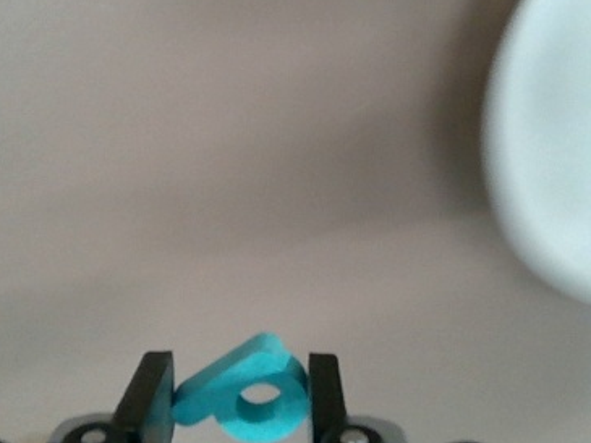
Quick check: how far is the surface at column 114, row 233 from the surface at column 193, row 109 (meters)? 0.063 m.
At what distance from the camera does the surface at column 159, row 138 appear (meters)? 0.243 m.
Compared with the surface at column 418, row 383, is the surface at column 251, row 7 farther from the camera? No.
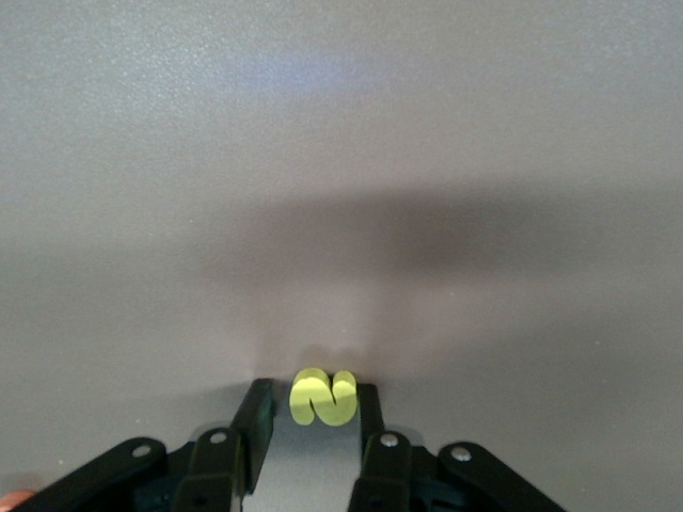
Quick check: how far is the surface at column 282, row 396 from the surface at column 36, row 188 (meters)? 0.112 m.
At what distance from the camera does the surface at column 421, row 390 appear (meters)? 0.155 m.
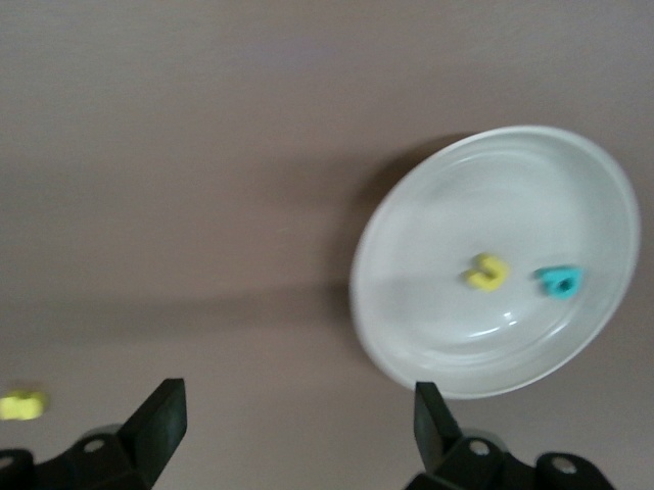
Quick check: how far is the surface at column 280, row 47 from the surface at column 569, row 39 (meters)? 0.175 m.
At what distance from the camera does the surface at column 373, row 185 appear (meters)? 0.256 m.
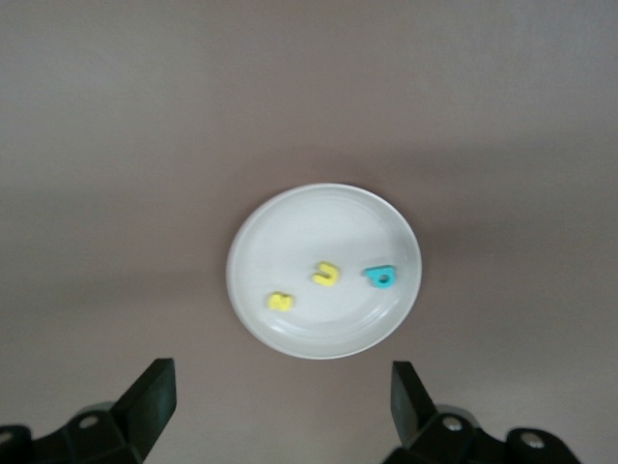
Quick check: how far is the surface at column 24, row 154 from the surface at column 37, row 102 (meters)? 0.051 m.
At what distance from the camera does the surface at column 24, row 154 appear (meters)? 0.353 m.
